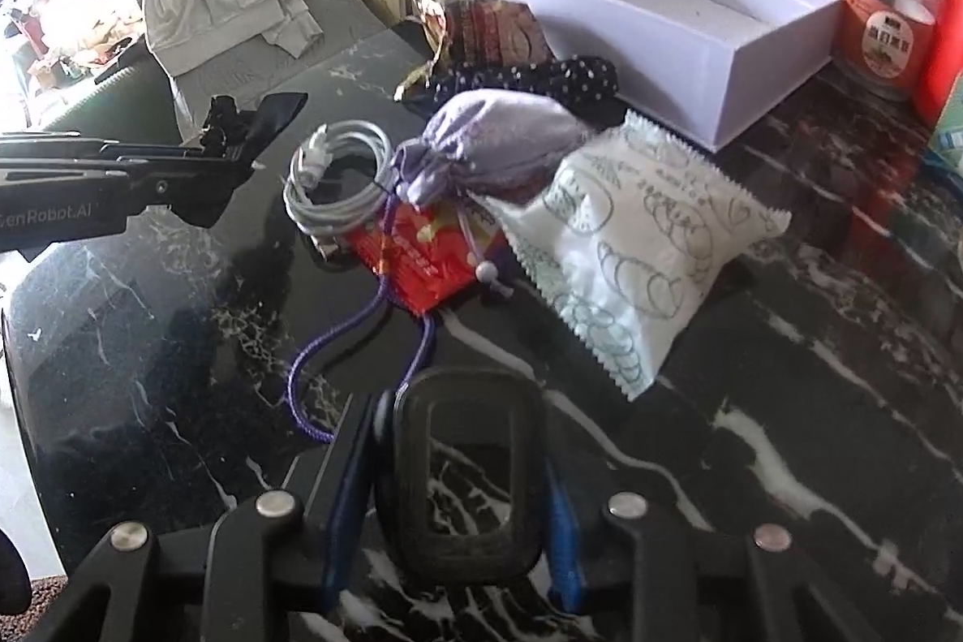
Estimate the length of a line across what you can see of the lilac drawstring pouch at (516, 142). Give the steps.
Actual size ≈ 7.7 cm
Endpoints: (394, 155), (590, 135)
Size in pixels = sqrt((590 - 394)^2 + (155 - 135)^2) = 197 px
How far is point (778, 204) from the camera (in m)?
0.20
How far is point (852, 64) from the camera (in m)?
0.27
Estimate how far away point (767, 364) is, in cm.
15.3
